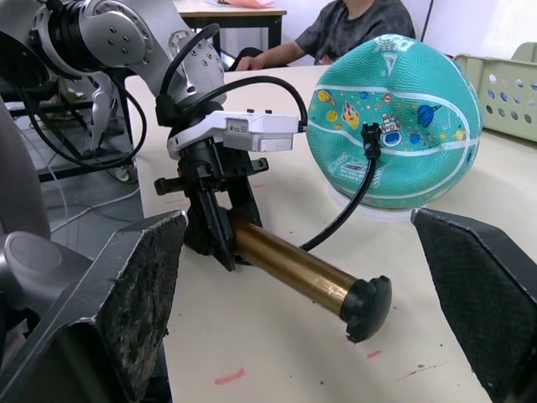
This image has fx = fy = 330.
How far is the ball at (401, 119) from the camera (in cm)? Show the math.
True size ≈ 15.0 cm
Opposite edges: (325, 174), (463, 75)
Size in the image = √((463 - 325)² + (174 - 75)²) = 170 px
Depth = focal length · true size / size in the image = 330 · 15.0 / 170 = 29.1 cm
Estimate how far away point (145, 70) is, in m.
0.283
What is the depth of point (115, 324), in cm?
6.0
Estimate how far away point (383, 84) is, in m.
0.331
